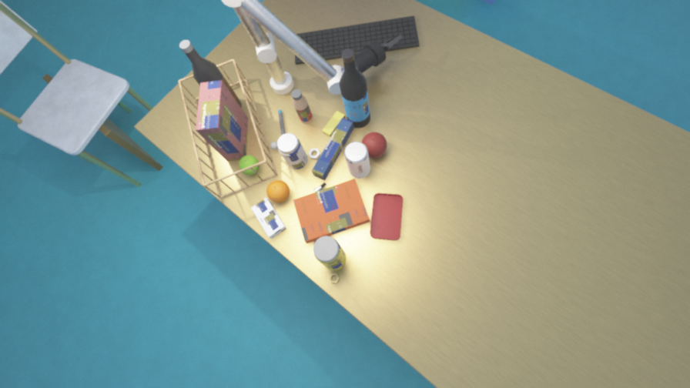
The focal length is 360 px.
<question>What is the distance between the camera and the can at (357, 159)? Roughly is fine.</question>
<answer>1.0 m</answer>
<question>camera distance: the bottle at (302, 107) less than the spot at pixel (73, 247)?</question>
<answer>yes</answer>
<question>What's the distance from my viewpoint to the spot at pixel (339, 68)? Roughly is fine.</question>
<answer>1.1 m</answer>
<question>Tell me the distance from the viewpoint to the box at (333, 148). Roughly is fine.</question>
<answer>1.1 m</answer>
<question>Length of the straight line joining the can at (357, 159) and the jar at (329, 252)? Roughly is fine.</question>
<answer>0.3 m</answer>
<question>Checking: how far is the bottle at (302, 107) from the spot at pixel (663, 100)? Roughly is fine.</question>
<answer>1.9 m</answer>
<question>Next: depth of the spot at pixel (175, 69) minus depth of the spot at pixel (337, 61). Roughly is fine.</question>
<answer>1.1 m</answer>
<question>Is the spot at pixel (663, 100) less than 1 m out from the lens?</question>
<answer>no</answer>
